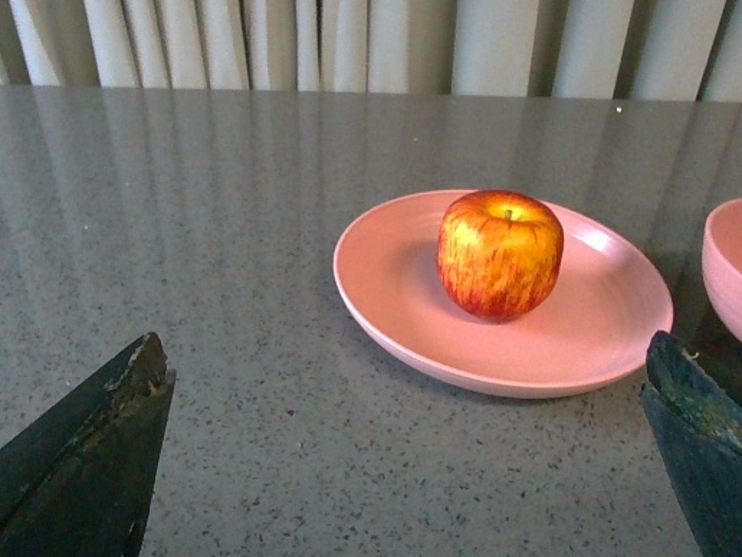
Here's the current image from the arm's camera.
As seen from the camera, a string stretched from the apple to the gripper would run in which direction, left or right? left
Which side of the apple do I nudge, left or right, so it ends up closer to the middle of the image? right
